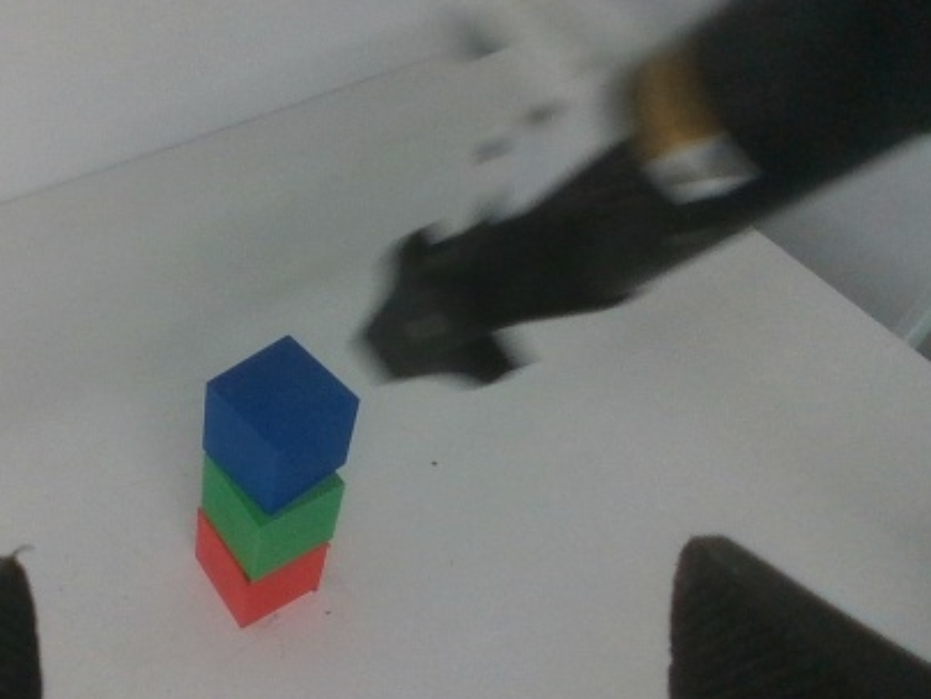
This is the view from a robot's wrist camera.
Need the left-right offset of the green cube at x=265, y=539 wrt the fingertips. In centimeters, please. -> Left by 2.9 cm
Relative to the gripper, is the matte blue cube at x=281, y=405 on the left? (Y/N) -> Y
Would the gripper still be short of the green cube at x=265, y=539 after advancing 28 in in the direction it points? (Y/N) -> N
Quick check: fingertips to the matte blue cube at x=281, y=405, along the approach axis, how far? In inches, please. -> About 12.7 in
